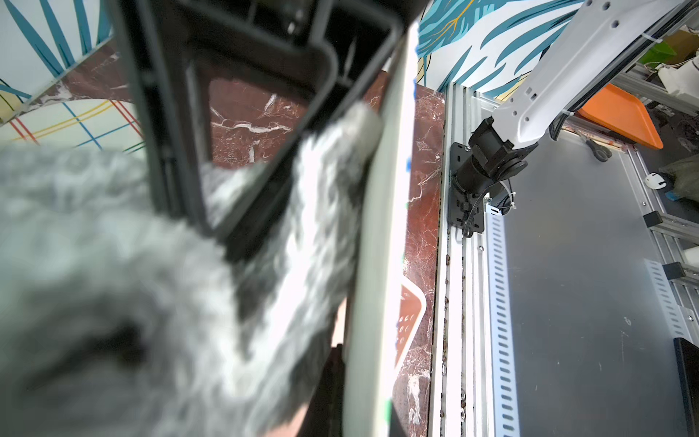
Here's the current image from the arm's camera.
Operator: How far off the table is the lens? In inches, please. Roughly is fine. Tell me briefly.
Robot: The lens's height over the table is 15 inches.
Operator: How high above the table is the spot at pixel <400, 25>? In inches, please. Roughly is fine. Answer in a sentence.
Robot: Relative to the table, the height of the spot at pixel <400, 25> is 14 inches.
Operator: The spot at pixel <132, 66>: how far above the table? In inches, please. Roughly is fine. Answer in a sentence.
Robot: Measured up from the table, the spot at pixel <132, 66> is at 13 inches.
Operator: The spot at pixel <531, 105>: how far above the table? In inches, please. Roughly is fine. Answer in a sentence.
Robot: Measured up from the table, the spot at pixel <531, 105> is at 8 inches.
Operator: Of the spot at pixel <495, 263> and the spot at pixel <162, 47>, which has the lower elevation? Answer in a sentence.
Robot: Of the spot at pixel <495, 263> and the spot at pixel <162, 47>, the spot at pixel <495, 263> is lower.
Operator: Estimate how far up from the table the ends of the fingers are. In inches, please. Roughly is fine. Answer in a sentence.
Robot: To bring its tips level with the table, the hand must descend 11 inches.
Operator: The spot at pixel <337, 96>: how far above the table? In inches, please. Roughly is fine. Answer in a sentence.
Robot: Measured up from the table, the spot at pixel <337, 96> is at 13 inches.
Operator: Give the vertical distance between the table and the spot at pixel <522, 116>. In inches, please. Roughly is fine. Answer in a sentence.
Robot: Relative to the table, the height of the spot at pixel <522, 116> is 8 inches.
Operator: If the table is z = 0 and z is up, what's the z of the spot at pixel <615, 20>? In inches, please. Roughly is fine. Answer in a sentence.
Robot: Measured up from the table, the spot at pixel <615, 20> is at 12 inches.
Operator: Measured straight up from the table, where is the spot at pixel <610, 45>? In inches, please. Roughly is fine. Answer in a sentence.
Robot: Measured up from the table, the spot at pixel <610, 45> is at 11 inches.
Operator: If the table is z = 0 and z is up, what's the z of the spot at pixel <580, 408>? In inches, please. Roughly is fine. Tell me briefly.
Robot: The spot at pixel <580, 408> is 0 inches above the table.
